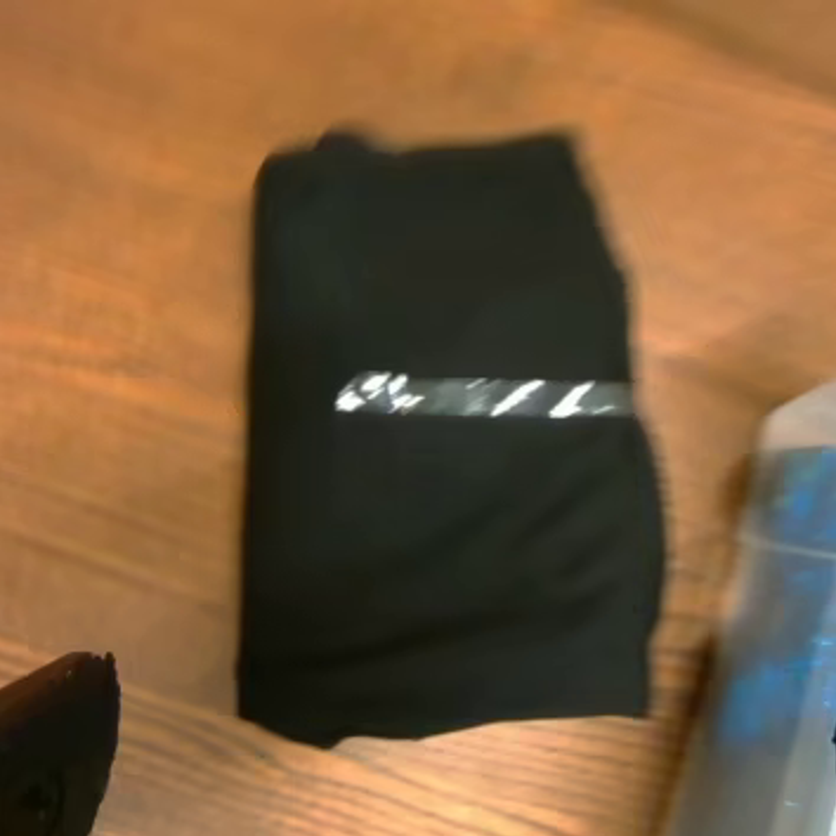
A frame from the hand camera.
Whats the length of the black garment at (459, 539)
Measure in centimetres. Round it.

24 cm

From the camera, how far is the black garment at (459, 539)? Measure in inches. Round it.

12 in

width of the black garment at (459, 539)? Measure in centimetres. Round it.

16 cm

